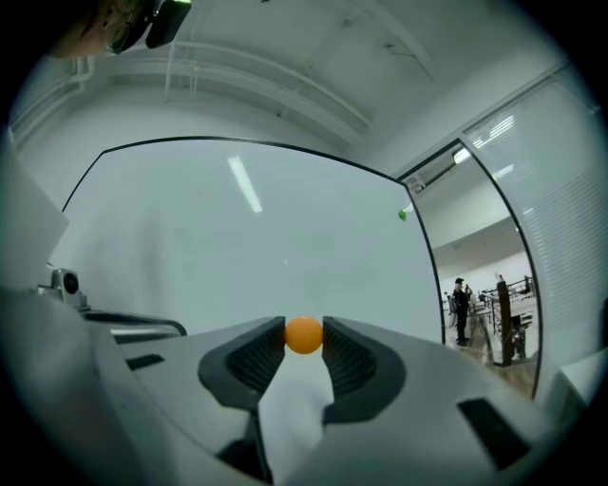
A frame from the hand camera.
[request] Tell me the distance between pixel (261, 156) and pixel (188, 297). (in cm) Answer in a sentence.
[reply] The segment joining pixel (261, 156) and pixel (188, 297) has a length of 32.9 cm.
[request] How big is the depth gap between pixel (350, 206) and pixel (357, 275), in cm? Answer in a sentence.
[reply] With pixel (357, 275) set to zero depth, pixel (350, 206) sits at 6.3 cm.
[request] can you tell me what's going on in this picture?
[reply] a gripper is holding a small round object in front of a big whiteboard, with a person visible in the next room through an opening on the right.
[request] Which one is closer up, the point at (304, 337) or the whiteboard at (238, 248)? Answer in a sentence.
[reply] Of the point at (304, 337) and the whiteboard at (238, 248), nearest the camera position is the point at (304, 337).
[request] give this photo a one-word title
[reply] gripper
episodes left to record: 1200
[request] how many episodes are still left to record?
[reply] there are 1200 episodes left to record.
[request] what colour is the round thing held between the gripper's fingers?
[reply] it's orange.
